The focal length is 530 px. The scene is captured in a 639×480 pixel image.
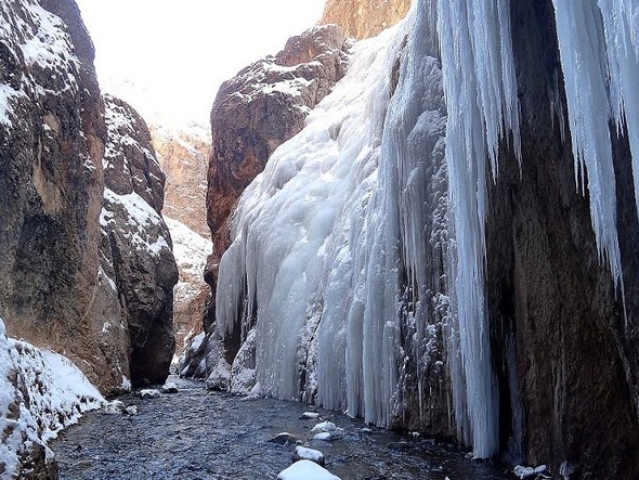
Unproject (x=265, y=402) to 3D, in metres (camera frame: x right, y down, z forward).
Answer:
(-1.34, 4.09, 13.25)

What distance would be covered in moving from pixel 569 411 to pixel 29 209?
11.1 m

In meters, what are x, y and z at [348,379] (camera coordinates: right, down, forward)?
(0.56, 2.73, 10.24)

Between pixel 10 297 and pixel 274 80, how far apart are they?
1652 centimetres

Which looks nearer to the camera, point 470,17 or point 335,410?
point 470,17

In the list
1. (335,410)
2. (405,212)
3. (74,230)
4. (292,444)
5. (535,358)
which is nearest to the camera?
(535,358)

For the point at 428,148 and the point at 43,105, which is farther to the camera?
the point at 43,105

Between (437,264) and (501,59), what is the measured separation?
11.1 feet

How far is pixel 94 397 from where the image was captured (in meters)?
12.1

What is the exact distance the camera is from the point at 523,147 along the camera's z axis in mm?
5272

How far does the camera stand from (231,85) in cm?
2571

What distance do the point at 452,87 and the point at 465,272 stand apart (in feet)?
7.77

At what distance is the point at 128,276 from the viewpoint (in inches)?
706

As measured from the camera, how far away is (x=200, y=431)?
344 inches

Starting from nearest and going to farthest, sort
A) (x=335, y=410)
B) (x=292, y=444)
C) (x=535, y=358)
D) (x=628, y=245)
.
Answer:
(x=628, y=245), (x=535, y=358), (x=292, y=444), (x=335, y=410)

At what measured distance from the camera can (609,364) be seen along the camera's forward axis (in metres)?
4.31

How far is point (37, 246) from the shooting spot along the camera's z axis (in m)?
12.1

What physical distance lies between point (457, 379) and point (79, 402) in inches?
315

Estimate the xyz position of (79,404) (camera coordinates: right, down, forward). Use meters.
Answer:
(-4.87, 3.35, 10.80)

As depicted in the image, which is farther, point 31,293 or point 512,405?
point 31,293

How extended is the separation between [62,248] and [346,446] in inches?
370

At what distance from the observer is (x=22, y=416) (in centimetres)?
399

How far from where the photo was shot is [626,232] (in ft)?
11.7
